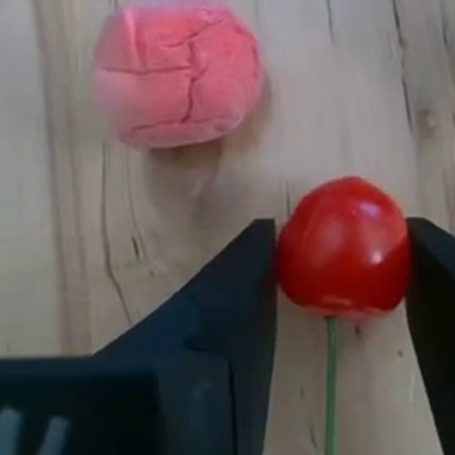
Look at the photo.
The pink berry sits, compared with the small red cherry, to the left in the photo.
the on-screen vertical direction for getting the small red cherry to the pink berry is up
